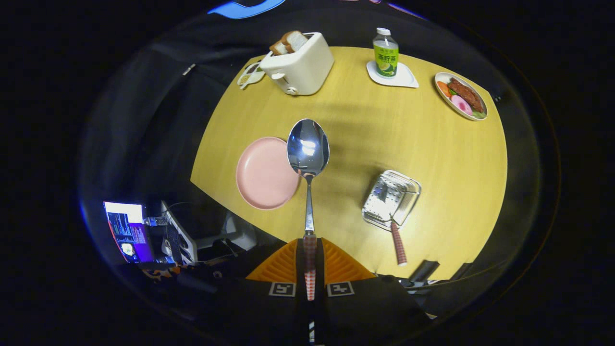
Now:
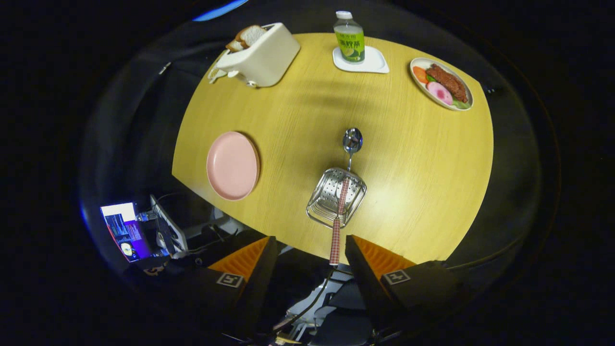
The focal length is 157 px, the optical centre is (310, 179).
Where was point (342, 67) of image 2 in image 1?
[377, 81]
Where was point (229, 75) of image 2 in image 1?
[273, 78]
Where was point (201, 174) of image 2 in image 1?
[225, 181]
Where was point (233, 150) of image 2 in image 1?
[270, 156]
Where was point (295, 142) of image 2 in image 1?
[338, 150]
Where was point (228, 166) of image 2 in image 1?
[261, 174]
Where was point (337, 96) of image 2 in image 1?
[376, 109]
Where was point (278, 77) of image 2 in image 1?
[318, 86]
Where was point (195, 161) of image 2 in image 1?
[220, 168]
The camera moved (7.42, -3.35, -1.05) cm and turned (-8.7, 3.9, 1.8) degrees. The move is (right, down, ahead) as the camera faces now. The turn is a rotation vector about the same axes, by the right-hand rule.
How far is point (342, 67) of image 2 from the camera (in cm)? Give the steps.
In image 1: (377, 81)
Lens distortion: too large to triangulate
Estimated depth ≈ 30.3 cm
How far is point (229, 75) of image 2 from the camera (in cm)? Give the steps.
In image 1: (273, 78)
Lens distortion: too large to triangulate
Estimated depth ≈ 26.6 cm
